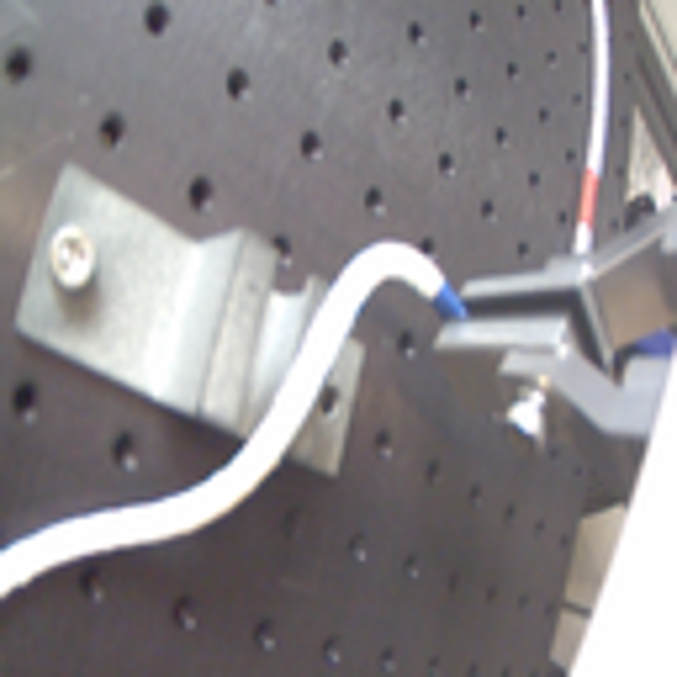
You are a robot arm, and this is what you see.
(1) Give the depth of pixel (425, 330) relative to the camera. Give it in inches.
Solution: 6.9 in
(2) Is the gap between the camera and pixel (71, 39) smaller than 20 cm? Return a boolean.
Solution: true
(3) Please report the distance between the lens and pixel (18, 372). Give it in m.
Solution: 0.103 m
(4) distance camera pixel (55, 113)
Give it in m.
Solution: 0.106 m
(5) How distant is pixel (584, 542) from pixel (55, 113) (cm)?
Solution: 95.7 cm
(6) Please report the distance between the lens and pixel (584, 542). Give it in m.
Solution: 0.880 m
